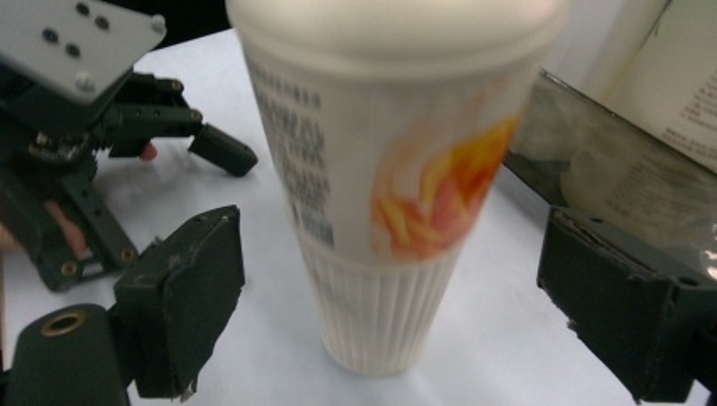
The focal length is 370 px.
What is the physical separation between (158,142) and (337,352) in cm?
21.6

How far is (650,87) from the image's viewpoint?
159mm

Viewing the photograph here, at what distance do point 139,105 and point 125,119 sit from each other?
1.3 cm

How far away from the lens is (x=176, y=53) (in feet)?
1.170

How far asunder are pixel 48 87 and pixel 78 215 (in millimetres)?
61

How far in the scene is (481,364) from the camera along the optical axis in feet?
0.585

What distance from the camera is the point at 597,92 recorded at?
0.182 meters

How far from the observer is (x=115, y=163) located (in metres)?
0.267

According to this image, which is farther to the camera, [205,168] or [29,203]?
[205,168]

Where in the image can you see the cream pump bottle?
(384, 188)

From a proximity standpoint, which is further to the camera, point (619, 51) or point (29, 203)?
point (619, 51)

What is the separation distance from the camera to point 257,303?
20.1 cm

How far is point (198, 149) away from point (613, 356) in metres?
0.234

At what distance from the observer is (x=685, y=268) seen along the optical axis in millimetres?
63

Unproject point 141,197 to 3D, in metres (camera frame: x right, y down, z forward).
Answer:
(-0.147, -0.005, 0.248)

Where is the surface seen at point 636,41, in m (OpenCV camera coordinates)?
(0.127, -0.074, 0.165)

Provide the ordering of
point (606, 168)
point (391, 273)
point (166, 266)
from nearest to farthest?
point (166, 266) < point (391, 273) < point (606, 168)

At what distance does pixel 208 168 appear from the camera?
26.3 cm
